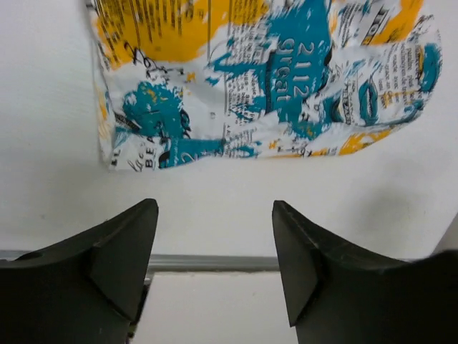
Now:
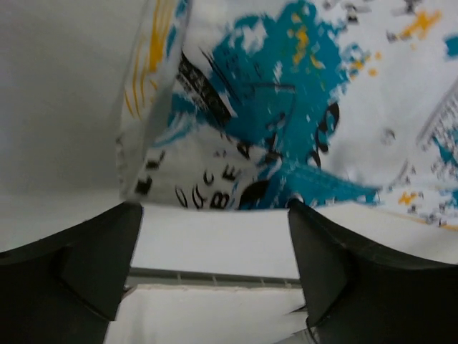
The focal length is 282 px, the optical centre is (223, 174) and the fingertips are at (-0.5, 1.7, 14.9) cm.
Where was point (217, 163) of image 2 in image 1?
[142, 148]
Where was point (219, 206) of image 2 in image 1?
[149, 165]
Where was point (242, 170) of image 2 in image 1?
[154, 148]
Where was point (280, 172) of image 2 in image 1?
[173, 145]
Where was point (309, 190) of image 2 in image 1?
[190, 149]
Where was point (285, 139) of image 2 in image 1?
[167, 130]
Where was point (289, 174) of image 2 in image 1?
[177, 144]
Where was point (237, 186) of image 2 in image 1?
[155, 156]
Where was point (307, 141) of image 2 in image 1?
[179, 128]
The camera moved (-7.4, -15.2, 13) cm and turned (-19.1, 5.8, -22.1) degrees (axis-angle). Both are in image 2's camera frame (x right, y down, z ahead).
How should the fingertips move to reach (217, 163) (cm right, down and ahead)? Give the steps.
Same point in image 1: (142, 148)
Lens distortion: small
With the camera's turn undone = (142, 148) rotated by (19.1, -5.8, 22.1) degrees = (137, 5)
Shift in y = 5 - 163 = -158 px
Pixels from centre = 5 - 174 = -169 px
Depth = (focal length * move down - pixels from centre * move ahead) / shift = (282 * (-15.2) - (-169) * 13) / (-158) = (-4286.4 - (-2197)) / (-158) = -2089.4 / (-158) = 13.2 cm
Right of the camera = (x - centre x) * depth / focal length = (217 - 223) * 13.2 / 282 = -0.3 cm
Down from the camera = (y - centre y) * depth / focal length = (163 - 174) * 13.2 / 282 = -0.5 cm
Offset = (right, down, depth) - fingertips = (-0.3, -0.5, 13.2) - (-0.5, 1.7, 14.9) = (0.2, -2.2, -1.7) cm
If I closed now, would that point be between the fingertips? no
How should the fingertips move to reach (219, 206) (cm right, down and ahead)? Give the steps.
Same point in image 1: (149, 165)
Lens distortion: small
With the camera's turn undone = (149, 165) rotated by (19.1, -5.8, 22.1) degrees = (139, 29)
Shift in y = 29 - 206 = -177 px
Pixels from centre = 29 - 174 = -145 px
Depth = (focal length * move down - pixels from centre * move ahead) / shift = (282 * (-15.2) - (-145) * 13) / (-177) = (-4286.4 - (-1885)) / (-177) = -2401.4 / (-177) = 13.6 cm
Right of the camera = (x - centre x) * depth / focal length = (219 - 223) * 13.6 / 282 = -0.2 cm
Down from the camera = (y - centre y) * depth / focal length = (206 - 174) * 13.6 / 282 = 1.5 cm
Offset = (right, down, depth) - fingertips = (-0.2, 1.5, 13.6) - (-0.5, 1.7, 14.9) = (0.3, -0.2, -1.3) cm
If I closed now, would that point be between the fingertips? maybe
